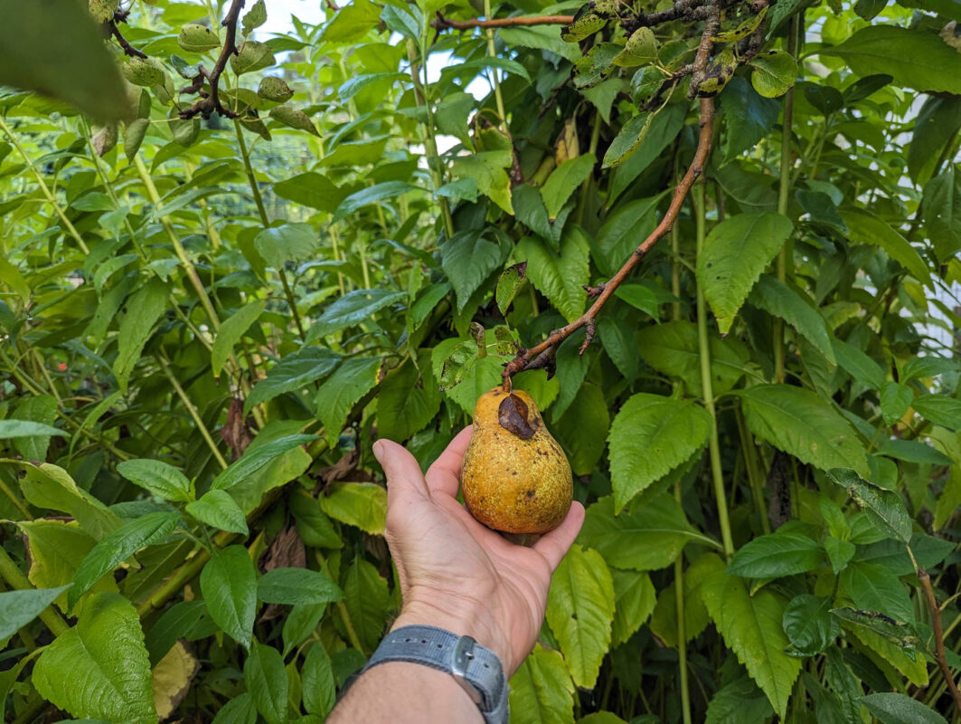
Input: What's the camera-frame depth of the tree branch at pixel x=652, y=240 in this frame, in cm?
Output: 46.6
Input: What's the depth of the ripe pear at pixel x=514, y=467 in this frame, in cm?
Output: 51.7
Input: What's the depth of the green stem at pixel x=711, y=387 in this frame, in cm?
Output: 64.8
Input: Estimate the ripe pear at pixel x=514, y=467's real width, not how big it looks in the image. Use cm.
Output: 6.7
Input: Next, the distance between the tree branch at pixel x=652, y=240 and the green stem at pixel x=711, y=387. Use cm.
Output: 21.8
